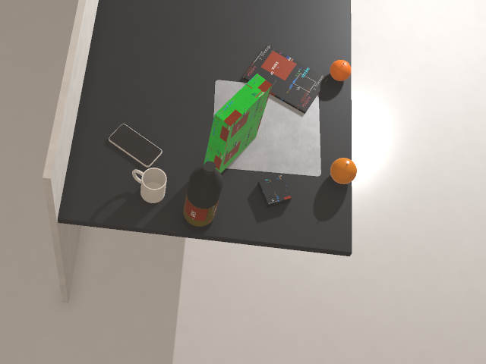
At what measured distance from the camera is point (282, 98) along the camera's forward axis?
2478 mm

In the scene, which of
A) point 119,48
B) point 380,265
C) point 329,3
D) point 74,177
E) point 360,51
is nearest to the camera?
point 74,177

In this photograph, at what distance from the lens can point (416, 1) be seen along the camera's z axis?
3.694m

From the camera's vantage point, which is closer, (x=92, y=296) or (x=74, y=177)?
(x=74, y=177)

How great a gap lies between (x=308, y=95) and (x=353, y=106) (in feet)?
2.978

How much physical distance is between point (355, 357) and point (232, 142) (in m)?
1.076

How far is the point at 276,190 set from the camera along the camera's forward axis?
7.566 ft

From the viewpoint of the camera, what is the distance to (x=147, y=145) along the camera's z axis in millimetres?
2331

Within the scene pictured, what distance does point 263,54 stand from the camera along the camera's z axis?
254.6 cm

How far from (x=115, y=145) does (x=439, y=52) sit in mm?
1836

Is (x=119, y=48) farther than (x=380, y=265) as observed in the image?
No

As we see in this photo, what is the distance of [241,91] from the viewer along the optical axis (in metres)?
2.132

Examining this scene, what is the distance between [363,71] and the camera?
3.459m

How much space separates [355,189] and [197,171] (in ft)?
4.215

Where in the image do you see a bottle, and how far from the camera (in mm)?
[202,197], 2043 mm

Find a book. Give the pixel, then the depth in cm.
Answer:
[287,78], 251.5 cm

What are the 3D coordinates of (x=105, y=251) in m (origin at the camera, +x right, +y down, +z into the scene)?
(-0.504, 0.254, 2.903)

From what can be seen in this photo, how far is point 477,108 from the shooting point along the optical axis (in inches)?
136.20

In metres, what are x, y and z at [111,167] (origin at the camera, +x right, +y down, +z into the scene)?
(-0.380, -0.043, 2.291)
